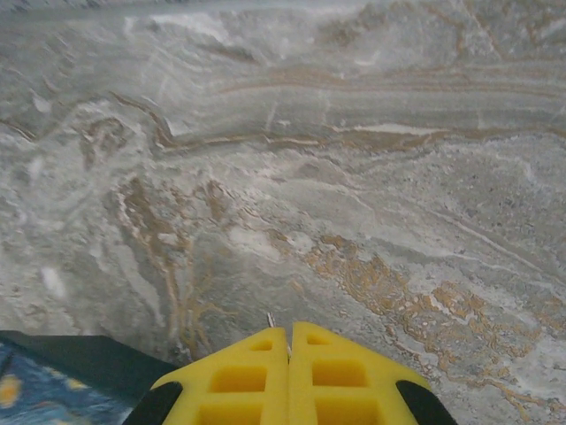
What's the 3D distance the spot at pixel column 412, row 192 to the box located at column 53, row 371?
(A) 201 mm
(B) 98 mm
A
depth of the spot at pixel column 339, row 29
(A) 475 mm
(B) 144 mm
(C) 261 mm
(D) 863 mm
C
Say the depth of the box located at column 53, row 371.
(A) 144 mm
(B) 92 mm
A
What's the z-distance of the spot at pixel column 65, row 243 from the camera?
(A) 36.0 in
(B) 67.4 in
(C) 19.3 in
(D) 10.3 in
D
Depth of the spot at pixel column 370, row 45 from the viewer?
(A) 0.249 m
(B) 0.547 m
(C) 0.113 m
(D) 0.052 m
A
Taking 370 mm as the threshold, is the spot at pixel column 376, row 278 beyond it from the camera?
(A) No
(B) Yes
A
